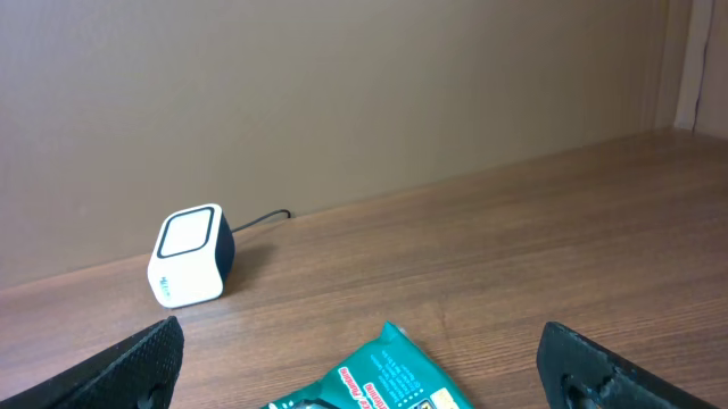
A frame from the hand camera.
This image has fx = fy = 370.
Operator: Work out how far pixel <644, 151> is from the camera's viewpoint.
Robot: It's 558 millimetres away.
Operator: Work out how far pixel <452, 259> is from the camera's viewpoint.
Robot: It's 430 millimetres away.
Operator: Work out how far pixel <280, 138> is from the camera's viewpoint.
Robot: It's 582 millimetres away.
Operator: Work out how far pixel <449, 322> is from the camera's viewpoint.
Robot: It's 344 millimetres away.
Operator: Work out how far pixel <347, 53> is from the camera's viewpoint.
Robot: It's 535 millimetres away.
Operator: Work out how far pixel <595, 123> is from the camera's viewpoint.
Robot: It's 605 millimetres away.
